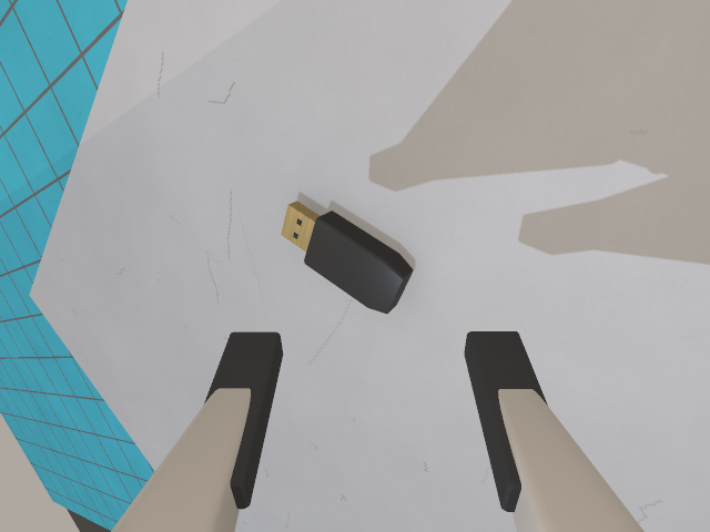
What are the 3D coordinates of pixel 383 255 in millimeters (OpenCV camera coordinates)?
(8, -3, 130)

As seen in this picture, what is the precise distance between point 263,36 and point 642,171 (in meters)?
0.10

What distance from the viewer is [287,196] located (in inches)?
5.93

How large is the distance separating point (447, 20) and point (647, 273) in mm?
72

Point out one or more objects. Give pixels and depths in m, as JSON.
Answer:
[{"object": "USB stick", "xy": [348, 256], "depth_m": 0.135}]

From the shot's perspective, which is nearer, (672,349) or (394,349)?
(672,349)

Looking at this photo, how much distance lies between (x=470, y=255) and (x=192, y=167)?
0.11 meters

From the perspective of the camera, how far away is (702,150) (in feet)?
0.29

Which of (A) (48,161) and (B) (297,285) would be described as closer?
(B) (297,285)

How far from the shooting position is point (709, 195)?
0.295ft

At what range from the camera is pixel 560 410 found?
0.413ft

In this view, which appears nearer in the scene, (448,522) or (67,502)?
(448,522)

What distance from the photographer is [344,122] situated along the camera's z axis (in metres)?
0.13

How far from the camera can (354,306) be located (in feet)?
0.50

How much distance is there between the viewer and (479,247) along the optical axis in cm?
12.0

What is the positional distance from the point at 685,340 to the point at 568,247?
32mm

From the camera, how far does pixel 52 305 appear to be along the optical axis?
300 mm

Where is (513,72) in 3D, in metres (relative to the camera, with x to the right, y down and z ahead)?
(0.035, -0.042, 0.100)
